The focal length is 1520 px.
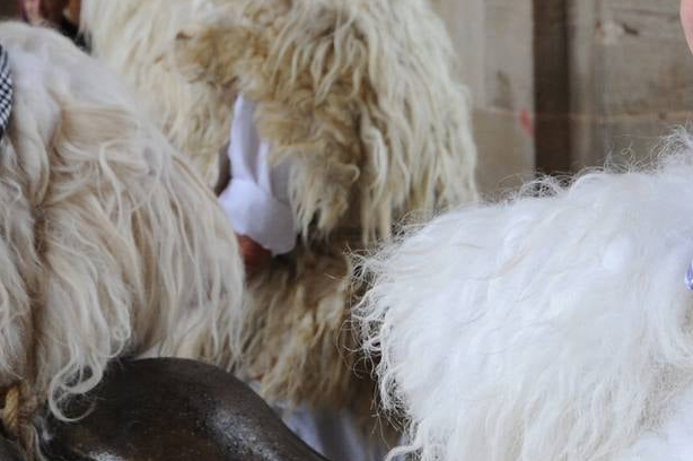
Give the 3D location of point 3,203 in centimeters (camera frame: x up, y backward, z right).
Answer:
(4, -218, -49)

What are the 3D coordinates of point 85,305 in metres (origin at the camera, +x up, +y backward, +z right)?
(-0.11, -2.17, -0.37)

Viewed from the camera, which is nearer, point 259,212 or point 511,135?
point 259,212

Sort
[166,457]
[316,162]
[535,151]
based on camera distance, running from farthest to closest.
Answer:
1. [535,151]
2. [316,162]
3. [166,457]

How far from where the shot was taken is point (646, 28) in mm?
4862

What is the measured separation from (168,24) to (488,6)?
209cm

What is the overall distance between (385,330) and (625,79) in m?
3.38

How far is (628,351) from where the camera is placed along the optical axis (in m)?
1.43

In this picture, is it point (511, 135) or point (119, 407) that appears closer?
point (119, 407)

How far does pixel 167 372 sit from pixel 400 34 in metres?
1.15

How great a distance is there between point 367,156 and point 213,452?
3.68 feet

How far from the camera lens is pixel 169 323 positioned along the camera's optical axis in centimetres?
233

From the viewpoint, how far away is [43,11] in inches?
253

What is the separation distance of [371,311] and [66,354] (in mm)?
648

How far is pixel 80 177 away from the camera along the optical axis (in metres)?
2.26

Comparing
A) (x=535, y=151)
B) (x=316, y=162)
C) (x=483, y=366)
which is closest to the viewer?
(x=483, y=366)

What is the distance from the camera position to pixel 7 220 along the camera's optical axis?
85.6 inches

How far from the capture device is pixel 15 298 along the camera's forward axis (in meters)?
2.15

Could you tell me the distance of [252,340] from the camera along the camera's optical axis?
316 cm

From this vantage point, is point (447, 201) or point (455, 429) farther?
point (447, 201)

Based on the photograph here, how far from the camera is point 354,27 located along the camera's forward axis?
3032mm

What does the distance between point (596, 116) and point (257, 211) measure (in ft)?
6.96

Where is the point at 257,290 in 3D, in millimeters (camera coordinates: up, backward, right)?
(-127, -3176, -186)
